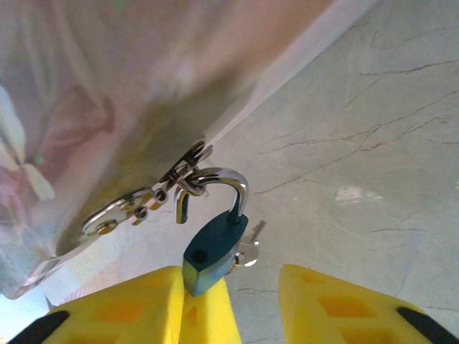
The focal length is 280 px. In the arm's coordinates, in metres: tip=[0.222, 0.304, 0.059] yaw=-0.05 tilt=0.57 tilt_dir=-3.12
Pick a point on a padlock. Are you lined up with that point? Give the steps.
Padlock: at (214, 247)
Spot straight below the gripper: (288, 205)
Offset right in the image ≈ -0.009 m
Offset up in the image ≈ 0.006 m, after correcting for the viewing angle (in raw pixels, the point is below the landing spot)
Image right, in the arm's axes = (cos(yaw), sin(yaw)) = (cos(-0.05), sin(-0.05)) = (0.999, -0.050)
Image up, in the arm's axes = (-sin(yaw), cos(yaw)) = (0.050, 0.999)
Move = offset right × image right + offset up × image up = -0.009 × (0.999, -0.050) + 0.006 × (0.050, 0.999) = (-0.009, 0.006) m
New position = tip + move = (0.222, 0.304) + (-0.009, 0.006) = (0.213, 0.310) m
Distance to move = √((-0.009)² + 0.006²) = 0.011 m
Lined up (within 0.02 m)? 0.011 < 0.02, so yes
